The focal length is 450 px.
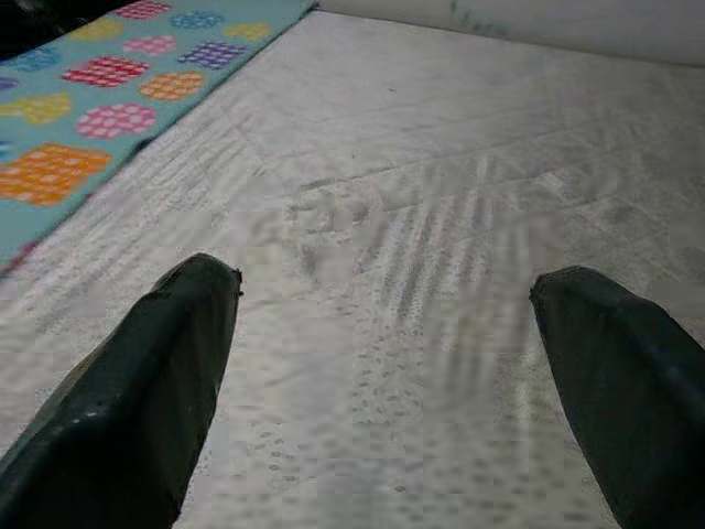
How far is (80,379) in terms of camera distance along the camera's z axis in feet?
0.19

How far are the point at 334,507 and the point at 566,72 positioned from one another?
1.07 metres

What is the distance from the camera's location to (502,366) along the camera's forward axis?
471 mm

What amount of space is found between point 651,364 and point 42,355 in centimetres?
53.5

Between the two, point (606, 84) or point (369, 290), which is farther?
point (606, 84)

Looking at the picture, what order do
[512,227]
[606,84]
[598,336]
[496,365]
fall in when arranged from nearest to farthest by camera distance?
[598,336] → [496,365] → [512,227] → [606,84]

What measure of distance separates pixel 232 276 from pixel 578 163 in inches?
31.83

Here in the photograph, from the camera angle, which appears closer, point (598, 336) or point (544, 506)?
point (598, 336)

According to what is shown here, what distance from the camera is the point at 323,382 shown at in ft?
1.46

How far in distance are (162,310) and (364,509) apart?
35.7cm

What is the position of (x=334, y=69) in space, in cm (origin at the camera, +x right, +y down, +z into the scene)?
(-3.9, -41.8, 99.2)

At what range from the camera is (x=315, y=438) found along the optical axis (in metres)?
0.41

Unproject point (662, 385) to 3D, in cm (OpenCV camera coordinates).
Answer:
(4.4, 1.8, 6.4)

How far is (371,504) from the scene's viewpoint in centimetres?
37.0

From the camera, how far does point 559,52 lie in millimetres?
1145

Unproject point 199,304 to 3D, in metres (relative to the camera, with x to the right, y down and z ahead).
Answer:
(-0.026, 0.008, 0.077)

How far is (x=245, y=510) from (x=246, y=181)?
1.501 ft

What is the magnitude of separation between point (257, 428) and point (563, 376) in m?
0.37

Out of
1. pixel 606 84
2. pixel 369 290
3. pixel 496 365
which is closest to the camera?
pixel 496 365

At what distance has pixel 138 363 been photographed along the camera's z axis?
0.199 feet

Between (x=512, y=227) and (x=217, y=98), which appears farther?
(x=217, y=98)

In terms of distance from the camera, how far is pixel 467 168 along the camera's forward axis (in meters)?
0.74

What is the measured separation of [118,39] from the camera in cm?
103.9
